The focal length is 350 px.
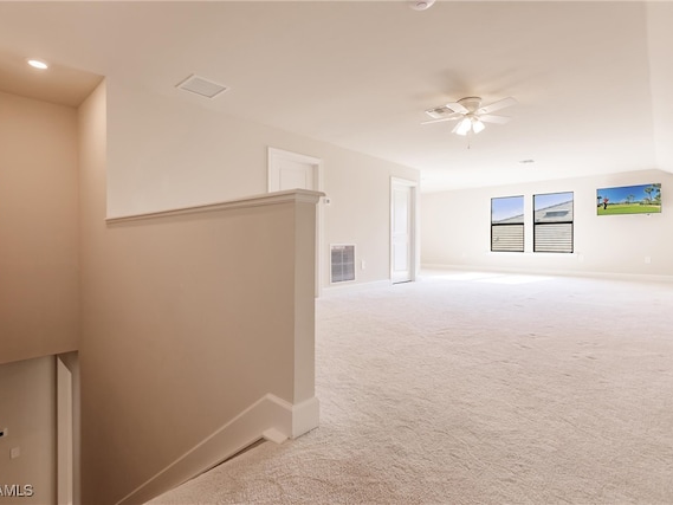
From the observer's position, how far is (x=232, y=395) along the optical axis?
1677 millimetres

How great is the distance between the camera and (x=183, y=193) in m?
3.47

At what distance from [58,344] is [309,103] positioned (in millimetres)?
3518

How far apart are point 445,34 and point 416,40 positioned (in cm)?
19

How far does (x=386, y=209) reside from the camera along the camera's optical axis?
19.4ft

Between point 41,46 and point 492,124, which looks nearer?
point 41,46

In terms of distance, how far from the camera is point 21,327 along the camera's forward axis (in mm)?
3293

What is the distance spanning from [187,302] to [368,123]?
3102 mm

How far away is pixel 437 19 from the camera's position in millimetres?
2196

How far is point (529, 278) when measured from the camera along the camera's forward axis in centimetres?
714

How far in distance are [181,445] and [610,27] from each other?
12.4 ft

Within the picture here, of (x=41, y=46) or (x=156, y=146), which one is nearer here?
(x=41, y=46)

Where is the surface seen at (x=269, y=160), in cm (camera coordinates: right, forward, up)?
(-82, 423, 112)

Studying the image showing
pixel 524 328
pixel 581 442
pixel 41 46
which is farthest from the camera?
pixel 524 328

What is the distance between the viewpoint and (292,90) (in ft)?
10.6

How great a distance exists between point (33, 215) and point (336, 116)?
3.19 m

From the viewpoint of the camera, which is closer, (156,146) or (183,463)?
(183,463)

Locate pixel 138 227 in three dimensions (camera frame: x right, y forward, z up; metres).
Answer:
(-1.42, 2.47, 0.18)

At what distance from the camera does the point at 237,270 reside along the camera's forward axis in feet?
5.41

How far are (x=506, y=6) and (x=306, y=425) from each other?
2.54 metres

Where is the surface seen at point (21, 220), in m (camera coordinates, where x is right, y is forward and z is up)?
(-2.96, 3.22, 0.30)

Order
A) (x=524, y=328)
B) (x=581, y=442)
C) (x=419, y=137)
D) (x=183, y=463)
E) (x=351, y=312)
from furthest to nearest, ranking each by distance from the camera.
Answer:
(x=419, y=137)
(x=351, y=312)
(x=524, y=328)
(x=183, y=463)
(x=581, y=442)

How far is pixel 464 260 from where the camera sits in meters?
9.36
